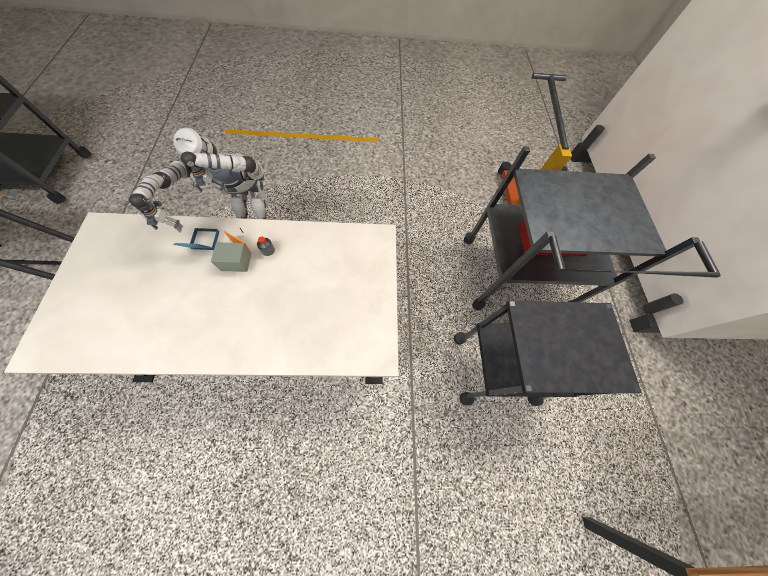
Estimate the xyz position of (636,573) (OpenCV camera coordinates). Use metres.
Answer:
(1.705, 1.928, 1.877)

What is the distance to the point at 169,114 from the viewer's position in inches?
130.28

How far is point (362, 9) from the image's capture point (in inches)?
157.33

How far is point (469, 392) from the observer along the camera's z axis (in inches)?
85.71

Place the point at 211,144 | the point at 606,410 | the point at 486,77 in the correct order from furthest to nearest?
the point at 486,77 → the point at 606,410 → the point at 211,144

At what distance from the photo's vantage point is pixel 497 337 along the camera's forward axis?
191.2 cm

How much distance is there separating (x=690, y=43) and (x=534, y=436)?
337.7 cm

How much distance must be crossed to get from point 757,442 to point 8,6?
10.050 m

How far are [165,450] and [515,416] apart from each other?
8.606 feet

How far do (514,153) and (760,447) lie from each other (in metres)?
3.486

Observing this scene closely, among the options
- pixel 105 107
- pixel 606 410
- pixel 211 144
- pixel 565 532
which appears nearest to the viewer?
pixel 211 144

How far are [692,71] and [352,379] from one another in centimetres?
366.3

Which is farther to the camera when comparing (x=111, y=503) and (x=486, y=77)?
(x=486, y=77)

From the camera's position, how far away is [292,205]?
9.520 ft

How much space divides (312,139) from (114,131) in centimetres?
221.0

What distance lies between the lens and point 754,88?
6.068 ft

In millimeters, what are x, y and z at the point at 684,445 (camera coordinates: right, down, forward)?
(2397, 1256, 2218)

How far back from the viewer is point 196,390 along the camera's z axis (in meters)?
2.149

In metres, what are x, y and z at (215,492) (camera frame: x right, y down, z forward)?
(-1.154, 1.401, 1.905)

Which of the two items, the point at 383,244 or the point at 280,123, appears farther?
the point at 280,123

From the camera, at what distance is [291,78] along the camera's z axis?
3728 mm

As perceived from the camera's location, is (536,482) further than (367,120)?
No

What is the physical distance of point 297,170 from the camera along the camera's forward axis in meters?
3.095
